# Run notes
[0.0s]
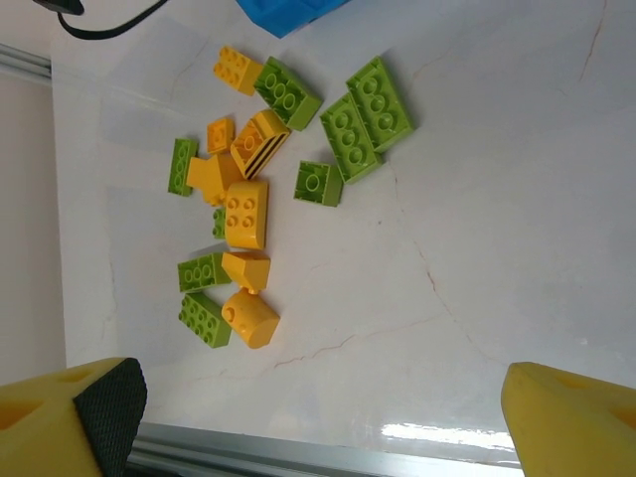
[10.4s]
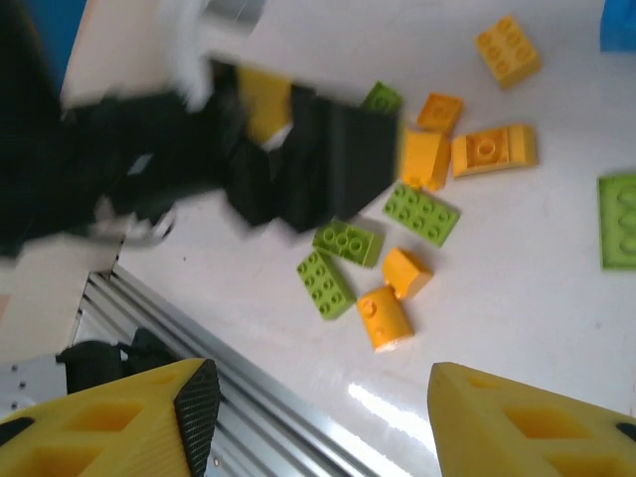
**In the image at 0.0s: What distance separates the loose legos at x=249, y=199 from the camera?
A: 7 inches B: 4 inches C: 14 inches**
C

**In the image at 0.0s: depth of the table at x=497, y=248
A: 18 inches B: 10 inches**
B

